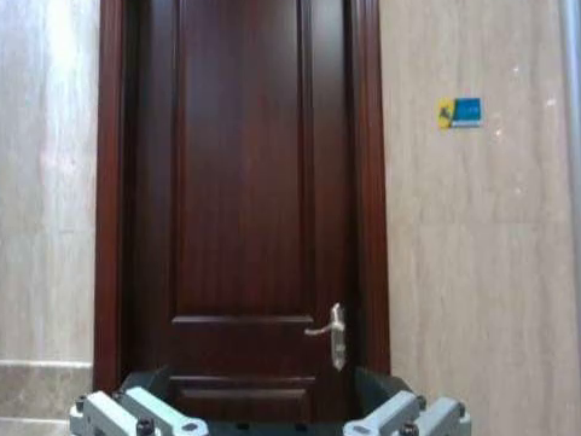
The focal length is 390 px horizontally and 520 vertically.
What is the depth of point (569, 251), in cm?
103.9
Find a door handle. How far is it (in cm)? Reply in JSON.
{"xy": [336, 327], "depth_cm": 113.8}
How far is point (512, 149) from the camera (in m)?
1.069
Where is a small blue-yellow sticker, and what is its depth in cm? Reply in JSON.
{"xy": [459, 112], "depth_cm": 108.6}
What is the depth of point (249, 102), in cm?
122.5
